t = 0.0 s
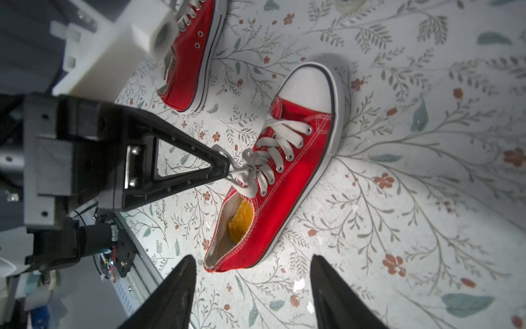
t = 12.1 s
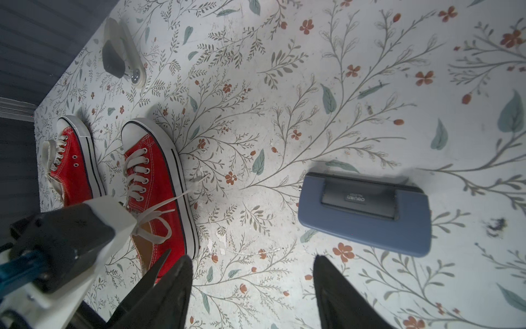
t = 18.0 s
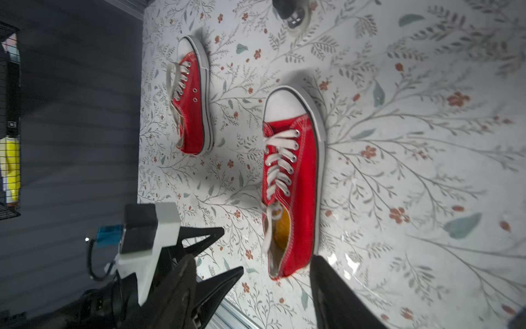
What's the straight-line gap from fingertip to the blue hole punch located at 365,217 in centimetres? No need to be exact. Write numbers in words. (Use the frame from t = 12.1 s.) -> eleven centimetres
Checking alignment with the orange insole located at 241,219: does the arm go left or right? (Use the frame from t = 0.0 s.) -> left
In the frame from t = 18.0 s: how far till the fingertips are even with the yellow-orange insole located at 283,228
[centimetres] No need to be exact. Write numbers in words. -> twelve centimetres
